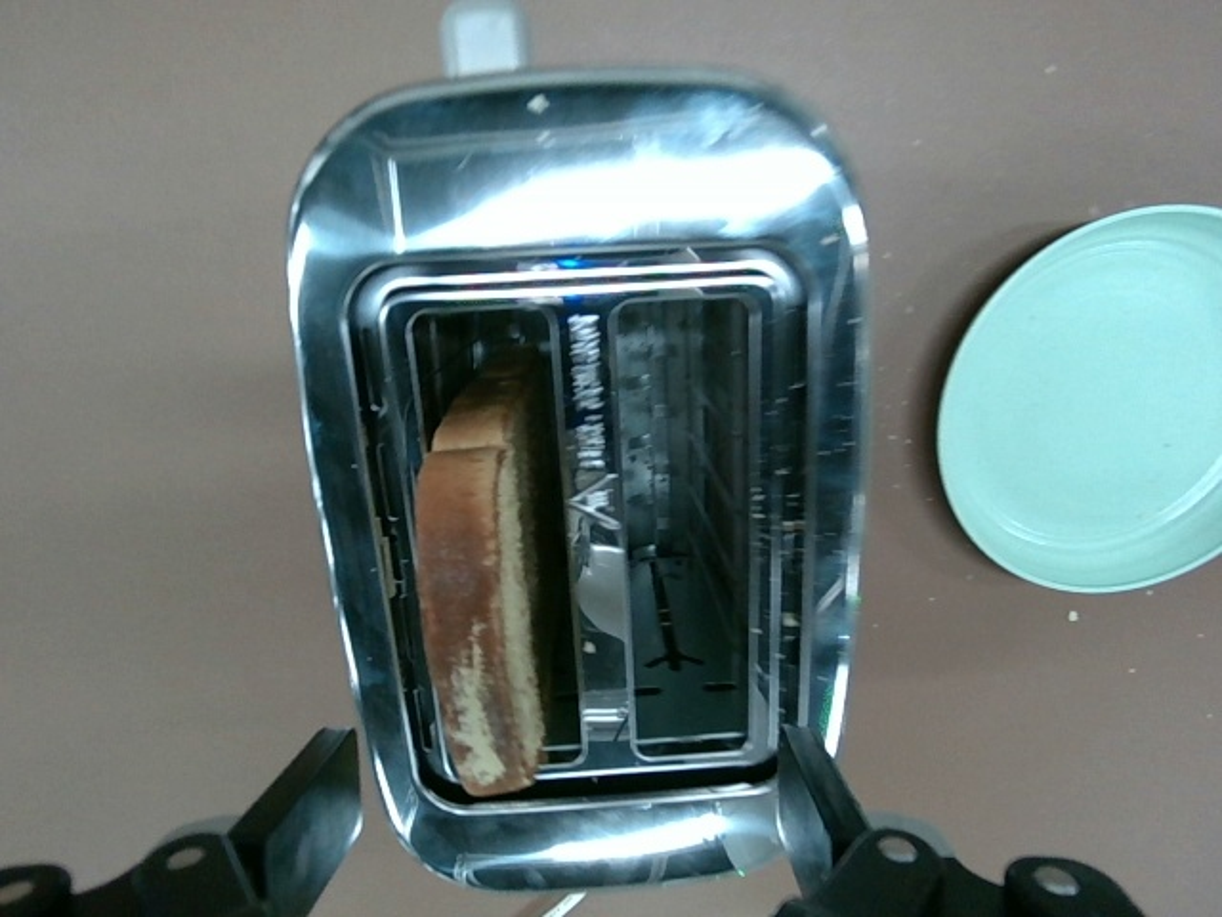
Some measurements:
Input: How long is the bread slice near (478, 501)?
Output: roughly 116 millimeters
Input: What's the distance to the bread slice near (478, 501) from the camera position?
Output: roughly 172 millimeters
